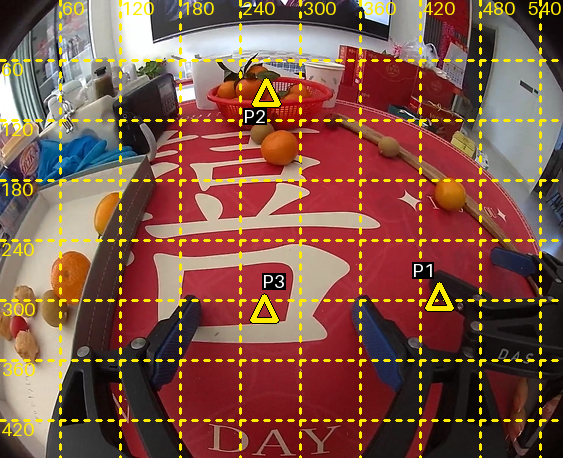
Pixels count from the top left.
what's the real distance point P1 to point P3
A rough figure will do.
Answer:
The actual distance between point P1 and point P3 is close to 5 in.
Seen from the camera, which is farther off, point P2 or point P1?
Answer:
Out of point P2 and point P1, the one further from the camera is point P2.
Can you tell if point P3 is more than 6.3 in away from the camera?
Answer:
no
